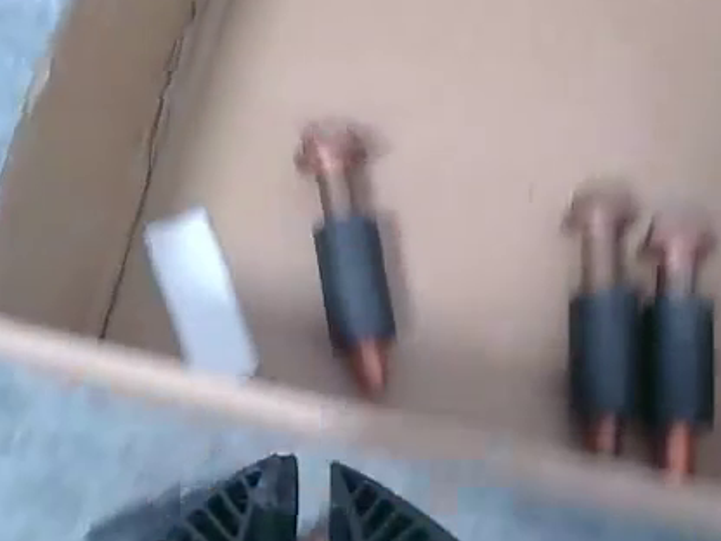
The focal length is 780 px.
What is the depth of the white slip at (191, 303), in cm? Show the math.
Actual size: about 1.9 cm
Opposite edges: (168, 312), (233, 288)
Size in the image = sqrt((233 - 168)^2 + (312 - 288)^2) = 69 px
Depth = focal length * actual size / size in the image = 780 * 1.9 / 69 = 21.5 cm
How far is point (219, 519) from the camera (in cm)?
11.4
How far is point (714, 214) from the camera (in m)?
0.228
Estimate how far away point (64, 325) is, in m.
0.194
